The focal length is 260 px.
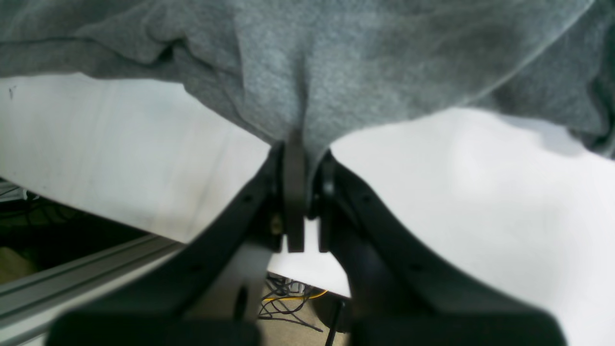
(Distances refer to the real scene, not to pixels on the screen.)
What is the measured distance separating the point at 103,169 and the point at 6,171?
140 millimetres

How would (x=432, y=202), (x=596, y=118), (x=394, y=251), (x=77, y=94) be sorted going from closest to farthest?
1. (x=394, y=251)
2. (x=596, y=118)
3. (x=432, y=202)
4. (x=77, y=94)

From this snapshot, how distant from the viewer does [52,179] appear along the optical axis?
244 mm

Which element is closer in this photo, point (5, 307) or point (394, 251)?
point (394, 251)

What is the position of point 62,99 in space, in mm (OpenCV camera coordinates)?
(-219, -66, 232)

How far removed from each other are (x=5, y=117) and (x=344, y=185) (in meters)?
0.361

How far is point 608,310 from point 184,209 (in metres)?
0.266

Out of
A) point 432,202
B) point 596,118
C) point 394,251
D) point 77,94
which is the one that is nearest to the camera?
point 394,251

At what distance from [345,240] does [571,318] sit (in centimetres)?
15.2

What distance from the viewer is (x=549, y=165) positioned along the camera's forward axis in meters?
0.136

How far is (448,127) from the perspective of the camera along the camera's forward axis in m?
0.148

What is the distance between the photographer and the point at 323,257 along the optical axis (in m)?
0.175

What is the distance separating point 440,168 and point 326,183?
9.1 cm

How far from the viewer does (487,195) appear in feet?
0.478

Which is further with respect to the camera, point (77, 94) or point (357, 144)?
point (77, 94)

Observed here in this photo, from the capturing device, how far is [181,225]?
20.5 cm

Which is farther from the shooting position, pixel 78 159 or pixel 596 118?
pixel 78 159

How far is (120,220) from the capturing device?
224mm

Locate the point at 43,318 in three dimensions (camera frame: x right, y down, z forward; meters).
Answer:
(-0.195, 0.107, 0.190)

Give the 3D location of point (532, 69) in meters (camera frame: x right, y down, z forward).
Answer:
(0.097, -0.045, 0.113)

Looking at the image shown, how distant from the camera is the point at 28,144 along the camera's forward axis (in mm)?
250

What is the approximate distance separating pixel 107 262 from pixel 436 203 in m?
0.306

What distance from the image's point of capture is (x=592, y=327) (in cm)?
13.6
